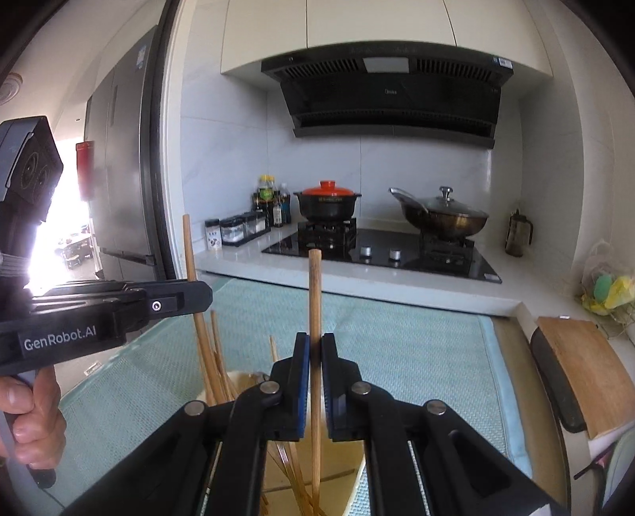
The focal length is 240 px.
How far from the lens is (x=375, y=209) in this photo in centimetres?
107.6

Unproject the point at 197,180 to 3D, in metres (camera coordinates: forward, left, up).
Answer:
(0.760, 0.419, 0.341)

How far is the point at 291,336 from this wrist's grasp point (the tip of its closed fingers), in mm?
374

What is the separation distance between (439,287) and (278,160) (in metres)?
0.993

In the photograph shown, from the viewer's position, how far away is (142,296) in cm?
9.7

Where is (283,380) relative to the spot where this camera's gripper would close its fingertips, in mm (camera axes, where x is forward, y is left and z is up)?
(-44, 12, -3)

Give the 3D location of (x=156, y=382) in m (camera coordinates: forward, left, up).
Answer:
(0.344, 0.286, -0.194)

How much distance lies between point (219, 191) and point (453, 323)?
915mm

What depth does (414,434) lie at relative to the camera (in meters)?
0.061

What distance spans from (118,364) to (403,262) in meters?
0.775

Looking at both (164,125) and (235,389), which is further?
(164,125)

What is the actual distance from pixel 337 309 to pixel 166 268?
0.646 m

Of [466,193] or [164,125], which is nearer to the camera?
[164,125]

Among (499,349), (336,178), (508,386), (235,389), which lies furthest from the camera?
(336,178)

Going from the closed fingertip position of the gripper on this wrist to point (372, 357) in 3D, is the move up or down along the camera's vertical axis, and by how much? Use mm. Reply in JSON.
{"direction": "down", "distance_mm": 115}

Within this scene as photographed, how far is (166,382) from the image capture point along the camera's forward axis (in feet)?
1.146

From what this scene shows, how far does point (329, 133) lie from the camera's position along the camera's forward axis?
3.090ft

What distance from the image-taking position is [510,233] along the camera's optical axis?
0.780m

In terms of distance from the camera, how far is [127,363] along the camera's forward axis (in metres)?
0.371

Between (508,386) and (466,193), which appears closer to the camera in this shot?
(508,386)

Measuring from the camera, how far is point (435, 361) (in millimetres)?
397

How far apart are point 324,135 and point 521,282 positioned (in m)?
1.013

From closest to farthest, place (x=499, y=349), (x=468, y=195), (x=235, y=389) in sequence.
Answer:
(x=235, y=389) → (x=499, y=349) → (x=468, y=195)

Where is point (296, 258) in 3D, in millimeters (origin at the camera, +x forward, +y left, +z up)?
(739, 52, 49)

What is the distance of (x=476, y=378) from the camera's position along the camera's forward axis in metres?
0.337

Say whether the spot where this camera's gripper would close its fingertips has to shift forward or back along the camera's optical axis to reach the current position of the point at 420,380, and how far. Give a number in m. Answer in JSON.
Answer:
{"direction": "forward", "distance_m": 0.230}

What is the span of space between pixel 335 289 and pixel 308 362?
534mm
